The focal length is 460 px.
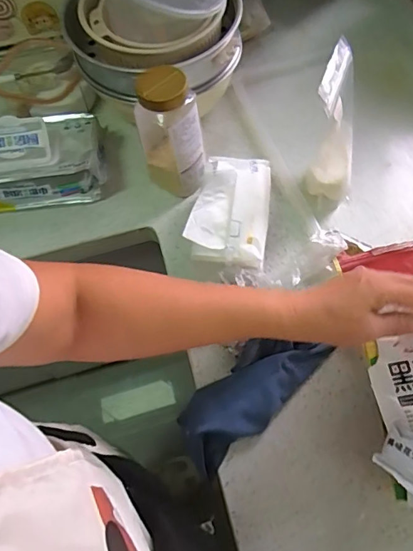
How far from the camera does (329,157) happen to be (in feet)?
1.913

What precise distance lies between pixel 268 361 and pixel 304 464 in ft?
0.387

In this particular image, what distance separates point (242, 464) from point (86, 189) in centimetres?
42.1

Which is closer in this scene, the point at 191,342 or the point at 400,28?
the point at 191,342

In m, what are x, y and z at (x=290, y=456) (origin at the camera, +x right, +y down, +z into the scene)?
(0.098, 0.199, 0.546)

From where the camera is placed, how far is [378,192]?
0.670 metres

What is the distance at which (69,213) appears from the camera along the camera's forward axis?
0.705 metres

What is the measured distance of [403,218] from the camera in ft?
2.151

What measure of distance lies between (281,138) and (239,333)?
43.5cm

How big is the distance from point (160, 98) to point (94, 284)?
27.3 cm

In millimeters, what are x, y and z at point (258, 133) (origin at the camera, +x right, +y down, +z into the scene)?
(88, -242, 736)

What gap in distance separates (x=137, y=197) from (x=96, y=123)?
0.127 m

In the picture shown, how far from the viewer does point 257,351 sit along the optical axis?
1.832 feet

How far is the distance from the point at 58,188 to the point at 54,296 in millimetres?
361

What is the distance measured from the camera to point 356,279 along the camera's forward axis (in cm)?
38.9

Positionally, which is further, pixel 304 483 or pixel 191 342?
pixel 304 483

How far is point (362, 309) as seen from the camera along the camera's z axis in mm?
383

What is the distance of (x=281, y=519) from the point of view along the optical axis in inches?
20.57

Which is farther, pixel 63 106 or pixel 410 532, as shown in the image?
pixel 63 106

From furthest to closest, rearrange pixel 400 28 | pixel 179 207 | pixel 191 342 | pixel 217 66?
pixel 400 28, pixel 179 207, pixel 217 66, pixel 191 342

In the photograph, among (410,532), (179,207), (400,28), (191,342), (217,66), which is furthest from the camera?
(400,28)

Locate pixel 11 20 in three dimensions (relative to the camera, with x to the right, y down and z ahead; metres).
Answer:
(-0.333, -0.441, 0.757)

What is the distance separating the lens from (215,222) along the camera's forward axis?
1.884 ft
